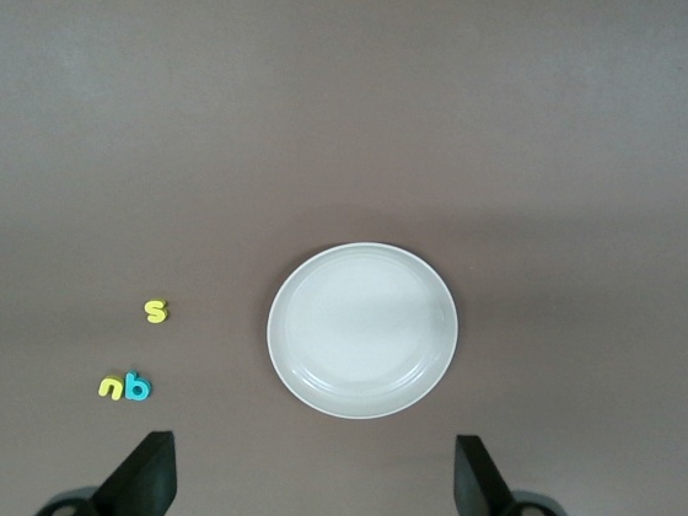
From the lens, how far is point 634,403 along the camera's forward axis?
546mm

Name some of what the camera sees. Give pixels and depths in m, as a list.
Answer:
- empty beige plate (364, 331): 0.511 m

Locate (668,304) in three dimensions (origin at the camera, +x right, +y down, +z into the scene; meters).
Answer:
(0.361, 0.051, 0.518)

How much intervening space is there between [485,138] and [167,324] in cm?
38.0

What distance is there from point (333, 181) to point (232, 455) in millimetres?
336

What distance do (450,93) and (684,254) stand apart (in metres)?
0.312

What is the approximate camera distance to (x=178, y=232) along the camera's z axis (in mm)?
481

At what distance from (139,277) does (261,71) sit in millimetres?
239

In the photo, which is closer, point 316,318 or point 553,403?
point 316,318

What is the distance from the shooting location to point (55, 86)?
1.453ft

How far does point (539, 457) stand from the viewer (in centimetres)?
56.1

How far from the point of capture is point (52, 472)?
543 mm

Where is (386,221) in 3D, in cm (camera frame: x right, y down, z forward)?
(4.3, -3.7, 48.5)

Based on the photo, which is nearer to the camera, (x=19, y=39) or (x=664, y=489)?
(x=19, y=39)

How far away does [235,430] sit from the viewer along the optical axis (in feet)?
1.769

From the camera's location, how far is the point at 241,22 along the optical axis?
43.6 cm

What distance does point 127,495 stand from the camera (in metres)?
0.116

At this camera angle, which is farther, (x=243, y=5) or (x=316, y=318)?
(x=316, y=318)
